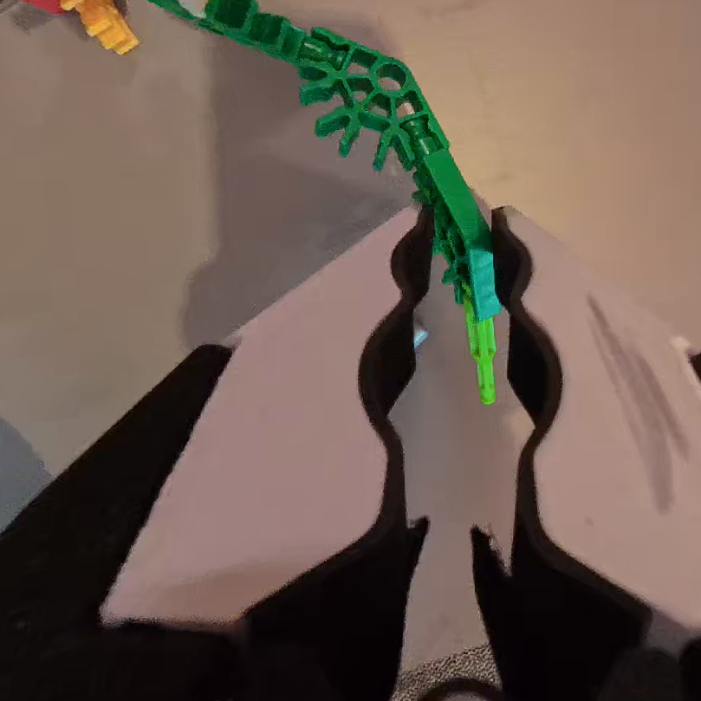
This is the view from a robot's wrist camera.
> Report the depth value at the spot at (104,459).
[A] 5 centimetres
[B] 14 centimetres
[C] 9 centimetres
[C] 9 centimetres
> Which is at a greater distance from the camera, the spot at (418,210) or the spot at (47,295)?
[A] the spot at (47,295)
[B] the spot at (418,210)
[A] the spot at (47,295)
> Work out how far the spot at (361,347) is from the spot at (391,629).
[A] 15 centimetres
[B] 10 centimetres
[A] 15 centimetres
> Estimate the camera's range to the spot at (391,629).
[A] 41 centimetres
[B] 22 centimetres
[B] 22 centimetres
> If you measured straight from the spot at (104,459) to the spot at (47,295) with a ruler, what would you get?
[A] 14 centimetres
[B] 21 centimetres
[C] 32 centimetres
[D] 9 centimetres
[A] 14 centimetres
> whats closer to the camera the spot at (635,352) or the spot at (685,68)
[A] the spot at (685,68)
[B] the spot at (635,352)
[B] the spot at (635,352)
> Find the depth of the spot at (361,347).
[A] 10 centimetres
[B] 19 centimetres
[A] 10 centimetres
> If I drew a straight line from the spot at (685,68) to the spot at (635,352), how long would it be?
[A] 13 centimetres
[B] 19 centimetres
[A] 13 centimetres
